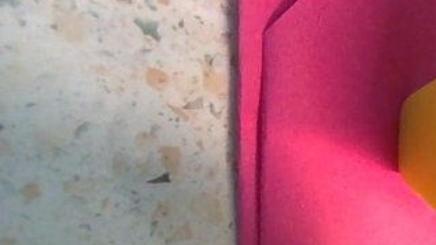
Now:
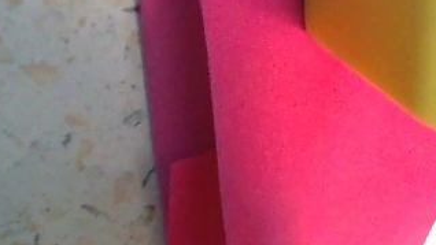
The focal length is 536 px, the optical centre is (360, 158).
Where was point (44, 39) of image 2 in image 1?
[64, 229]
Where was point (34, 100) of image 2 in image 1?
out of view
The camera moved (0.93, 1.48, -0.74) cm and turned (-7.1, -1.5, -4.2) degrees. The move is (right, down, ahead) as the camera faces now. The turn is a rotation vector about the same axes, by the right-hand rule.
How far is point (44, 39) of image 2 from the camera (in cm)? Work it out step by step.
In image 1: (64, 229)
Lens distortion: small
With the camera's turn undone = (64, 229) rotated by (7.1, 1.5, 4.2) degrees = (82, 141)
Disparity in y = 141 − 39 = 102 px
Pixels from centre = 141 − 158 = -17 px
Depth = (focal length × move down − pixels from centre × move ahead) ÷ disparity = (536 × 1.48 − (-17) × (-0.74)) ÷ 102 = (793.28 − 12.58) ÷ 102 = 780.7 ÷ 102 = 7.7 cm
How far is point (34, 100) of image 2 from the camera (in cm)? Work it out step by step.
In image 1: out of view, so can't triangulate
Depth ≈ 7.5 cm
